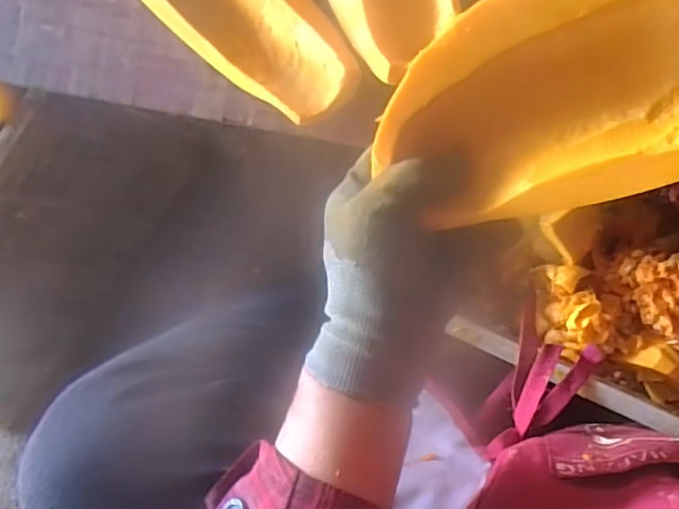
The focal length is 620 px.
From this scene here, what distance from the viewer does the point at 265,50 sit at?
45.2cm

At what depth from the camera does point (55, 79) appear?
494 millimetres

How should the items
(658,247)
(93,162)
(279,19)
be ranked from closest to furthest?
1. (279,19)
2. (658,247)
3. (93,162)

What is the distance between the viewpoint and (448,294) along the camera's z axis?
0.622 meters

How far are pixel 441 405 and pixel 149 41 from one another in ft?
1.111

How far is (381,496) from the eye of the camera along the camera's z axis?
0.319m

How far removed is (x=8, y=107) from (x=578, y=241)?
0.476 m

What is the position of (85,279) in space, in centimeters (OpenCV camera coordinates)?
(-28.5, 3.4, 78.7)

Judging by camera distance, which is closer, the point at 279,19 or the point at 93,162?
the point at 279,19

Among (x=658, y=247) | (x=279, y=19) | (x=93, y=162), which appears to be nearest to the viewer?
(x=279, y=19)

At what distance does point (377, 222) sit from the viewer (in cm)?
30.5

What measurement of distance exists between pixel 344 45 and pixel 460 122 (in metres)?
0.129

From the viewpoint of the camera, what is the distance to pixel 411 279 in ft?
1.042

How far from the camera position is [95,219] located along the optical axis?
75.1 cm

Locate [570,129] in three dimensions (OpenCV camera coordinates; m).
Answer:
(0.119, -0.062, 0.306)

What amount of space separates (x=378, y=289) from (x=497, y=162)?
9.0 cm

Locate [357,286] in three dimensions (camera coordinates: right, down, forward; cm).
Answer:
(1.2, 1.7, 31.0)

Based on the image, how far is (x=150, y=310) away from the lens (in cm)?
86.5

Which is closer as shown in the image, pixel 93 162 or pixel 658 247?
pixel 658 247

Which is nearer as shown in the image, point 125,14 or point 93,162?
point 125,14

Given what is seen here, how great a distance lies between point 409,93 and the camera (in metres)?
0.307

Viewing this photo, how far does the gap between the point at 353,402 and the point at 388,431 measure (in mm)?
33

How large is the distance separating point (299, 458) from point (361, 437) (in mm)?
33
